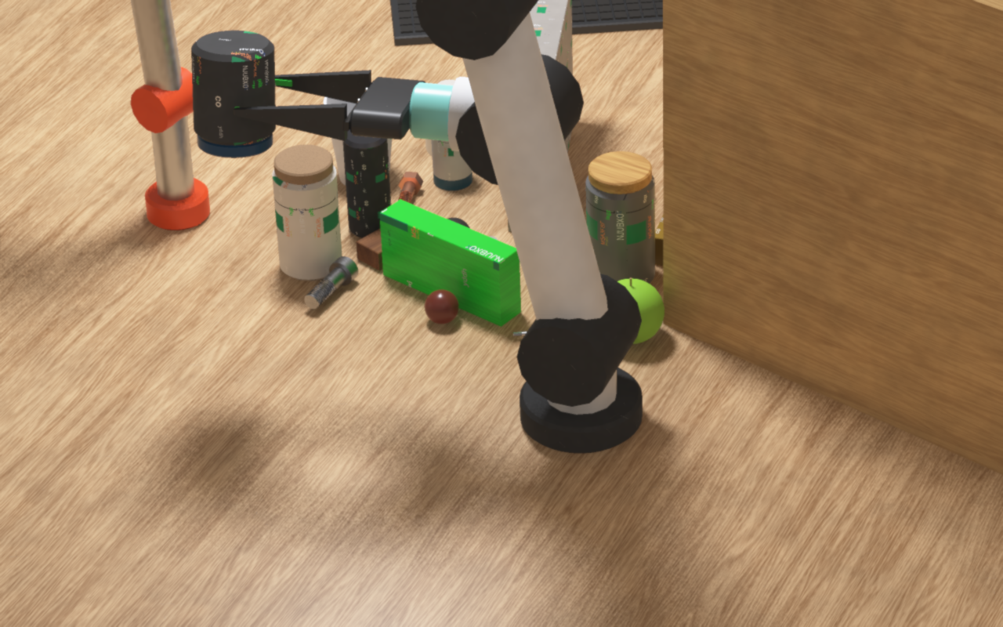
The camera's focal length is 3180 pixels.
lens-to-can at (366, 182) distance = 377 centimetres.
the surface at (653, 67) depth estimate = 414 centimetres.
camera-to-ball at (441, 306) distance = 364 centimetres.
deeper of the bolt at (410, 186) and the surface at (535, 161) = The bolt at (410, 186).
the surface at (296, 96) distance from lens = 410 centimetres.
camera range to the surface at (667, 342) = 363 centimetres.
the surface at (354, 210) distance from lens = 380 centimetres.
